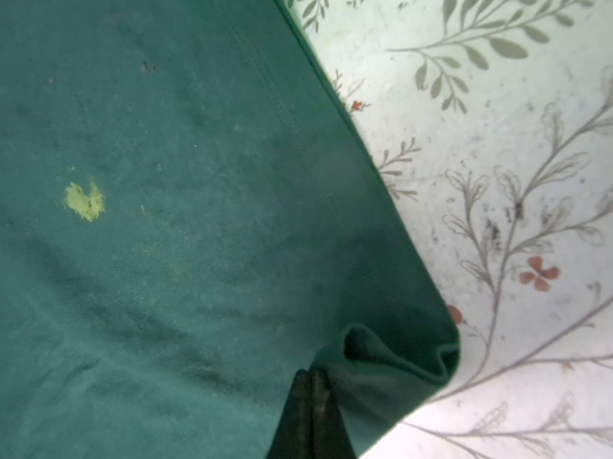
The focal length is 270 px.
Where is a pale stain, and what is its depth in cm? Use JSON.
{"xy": [84, 201], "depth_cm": 13.8}
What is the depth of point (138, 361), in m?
0.129
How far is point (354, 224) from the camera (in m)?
0.115
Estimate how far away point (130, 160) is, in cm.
13.2
